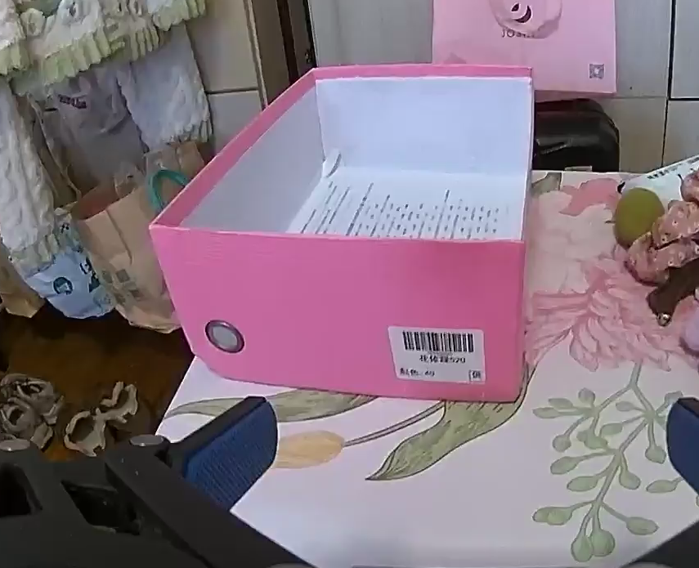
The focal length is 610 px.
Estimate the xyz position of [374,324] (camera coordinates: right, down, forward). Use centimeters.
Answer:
(1.3, 2.1, 31.9)

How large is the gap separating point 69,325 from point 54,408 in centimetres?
36.5

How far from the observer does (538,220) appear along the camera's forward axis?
48.4 centimetres

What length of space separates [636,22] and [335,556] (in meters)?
1.09

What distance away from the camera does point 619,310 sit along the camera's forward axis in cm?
37.9

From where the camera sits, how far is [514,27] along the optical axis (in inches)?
36.66

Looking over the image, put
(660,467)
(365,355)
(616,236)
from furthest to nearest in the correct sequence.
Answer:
1. (616,236)
2. (365,355)
3. (660,467)

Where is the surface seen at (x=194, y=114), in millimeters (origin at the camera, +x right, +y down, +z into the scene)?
(-360, -373, 1314)

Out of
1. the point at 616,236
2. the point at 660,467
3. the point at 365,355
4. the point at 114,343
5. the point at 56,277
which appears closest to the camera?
the point at 660,467

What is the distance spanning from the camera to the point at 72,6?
879 mm

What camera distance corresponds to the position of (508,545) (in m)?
0.26

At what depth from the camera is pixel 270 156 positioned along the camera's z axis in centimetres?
47.2

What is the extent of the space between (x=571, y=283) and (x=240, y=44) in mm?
1077

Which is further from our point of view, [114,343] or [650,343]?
[114,343]

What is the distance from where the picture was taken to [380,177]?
1.873 feet

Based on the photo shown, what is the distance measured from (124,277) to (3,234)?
28.9 centimetres

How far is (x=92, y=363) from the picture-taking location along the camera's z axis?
57.43 inches

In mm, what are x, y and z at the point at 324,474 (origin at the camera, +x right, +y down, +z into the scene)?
(-15, 100, 312)

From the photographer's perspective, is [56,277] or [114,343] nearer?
[56,277]

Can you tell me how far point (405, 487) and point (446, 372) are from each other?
2.67 inches

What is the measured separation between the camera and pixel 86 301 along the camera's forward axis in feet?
4.34

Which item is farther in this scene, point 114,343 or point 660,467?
point 114,343

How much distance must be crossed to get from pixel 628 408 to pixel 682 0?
0.99 metres
